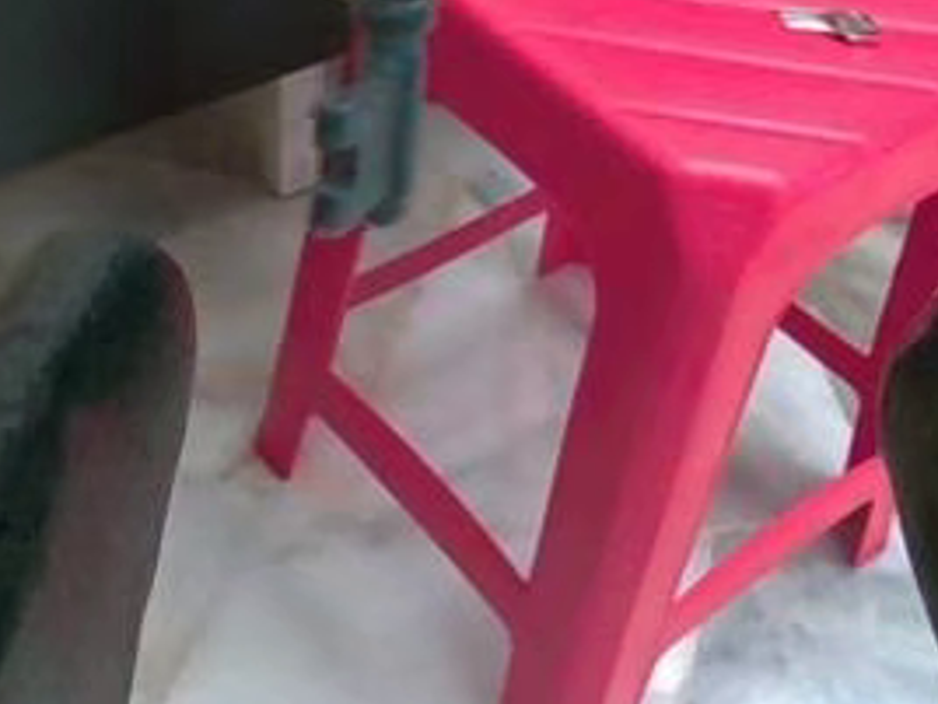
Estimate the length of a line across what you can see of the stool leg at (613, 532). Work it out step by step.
Physical size ≈ 7.6 cm
Edges: (546, 515), (689, 552)
Size in the image = √((689 − 546)² + (552 − 515)²) = 148 px
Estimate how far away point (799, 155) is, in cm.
61.2
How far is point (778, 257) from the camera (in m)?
0.610
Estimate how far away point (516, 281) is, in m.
1.171
